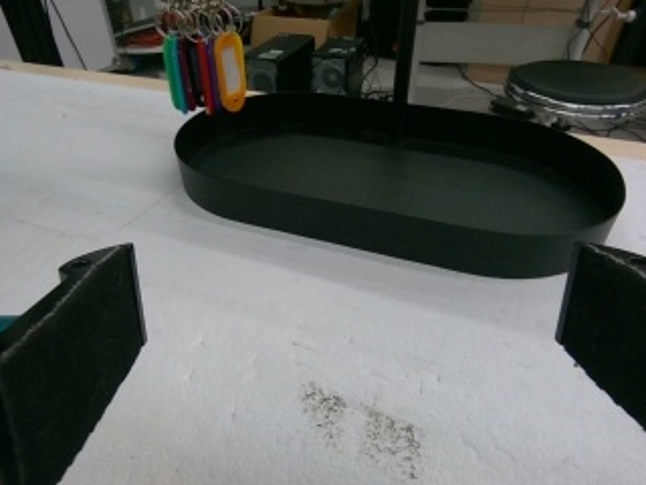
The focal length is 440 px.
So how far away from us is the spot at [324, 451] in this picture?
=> approx. 163 mm
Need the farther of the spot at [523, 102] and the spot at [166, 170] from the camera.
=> the spot at [523, 102]
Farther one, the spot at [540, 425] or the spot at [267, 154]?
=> the spot at [267, 154]
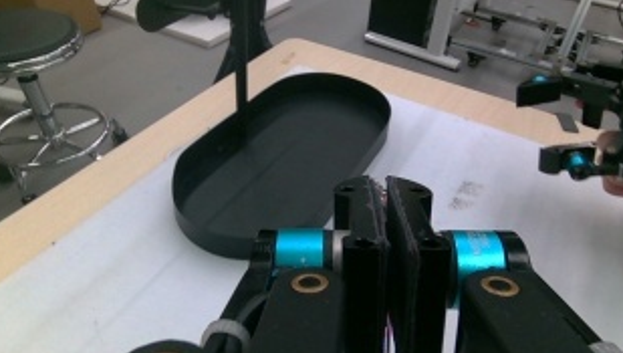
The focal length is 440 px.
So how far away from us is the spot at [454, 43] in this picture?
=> approx. 2037 mm
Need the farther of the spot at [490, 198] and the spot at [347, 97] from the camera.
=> the spot at [347, 97]
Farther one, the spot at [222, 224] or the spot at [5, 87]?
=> the spot at [5, 87]
